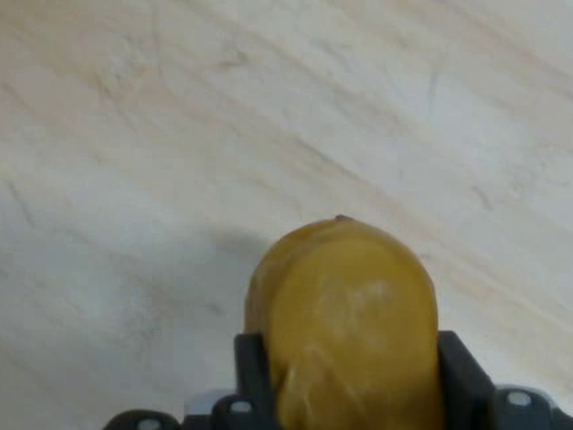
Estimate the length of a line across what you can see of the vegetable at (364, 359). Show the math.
Physical size ≈ 3.7 cm
Edge pixels: (269, 366), (437, 354)
Size in pixels = √((437 - 269)² + (366 - 354)²) = 168 px
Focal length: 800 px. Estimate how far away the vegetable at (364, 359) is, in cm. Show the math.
Depth = focal length · physical size / size in pixels = 800 · 3.7 / 168 = 17.6 cm
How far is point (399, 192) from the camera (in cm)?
28.6
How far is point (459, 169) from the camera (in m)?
0.288
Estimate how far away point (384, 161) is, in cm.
28.8
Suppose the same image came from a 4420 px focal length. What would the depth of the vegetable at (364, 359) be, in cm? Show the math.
Depth = focal length · physical size / size in pixels = 4420 · 3.7 / 168 = 97.3 cm
